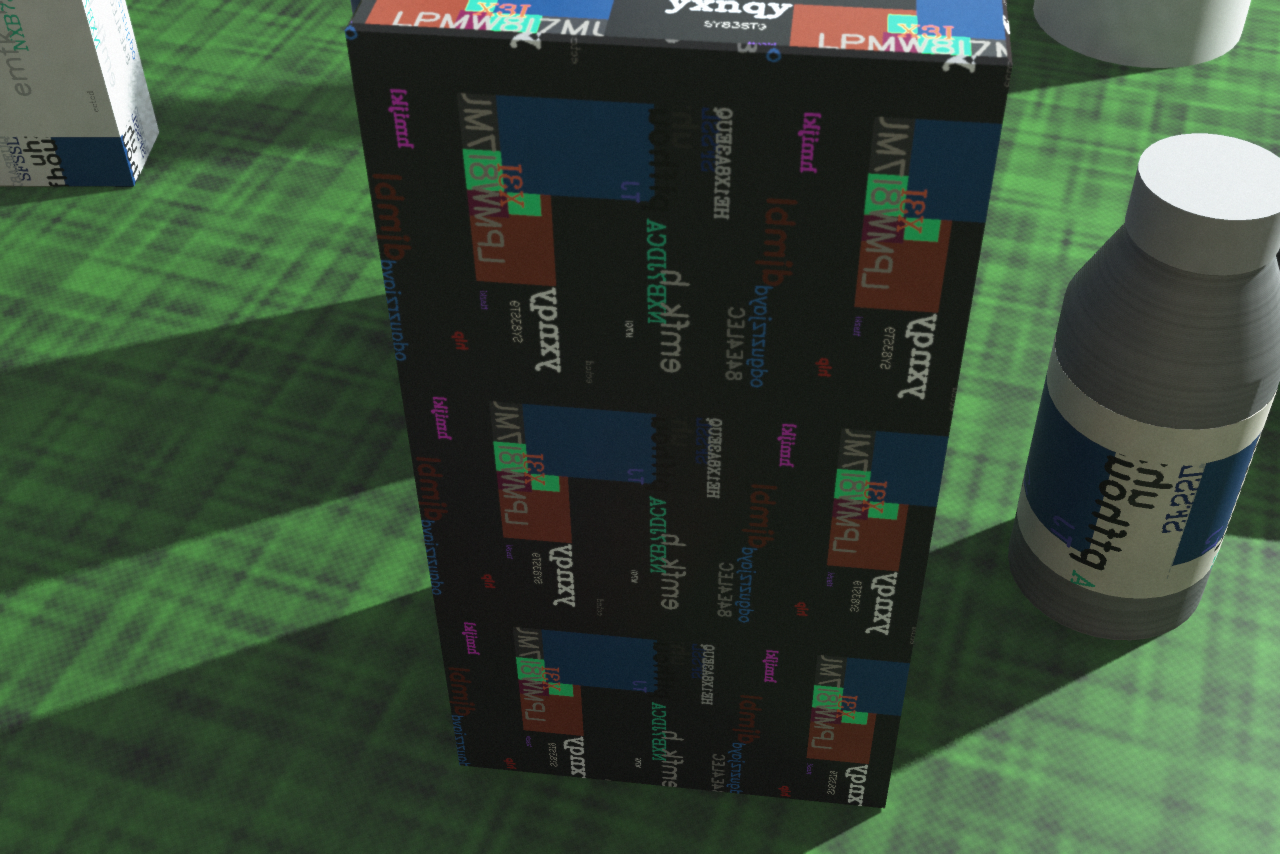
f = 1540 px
**Question:** Which has the lower depth value, the bottle near x=1155, y=394 or the box near x=680, y=363?
**Answer:** the box

**Question:** Which has the lower depth value, the spot at x=565, y=316 or the spot at x=318, y=115?
**Answer:** the spot at x=565, y=316

**Question:** Which has the lower depth value, the spot at x=1095, y=571 or the spot at x=820, y=591?
**Answer:** the spot at x=820, y=591

**Question:** Which has the lower depth value, the spot at x=1209, y=124 or the spot at x=608, y=535?
**Answer:** the spot at x=608, y=535

**Question:** At what distance from the camera does the spot at x=1157, y=373 appear?
**Answer:** 308 millimetres

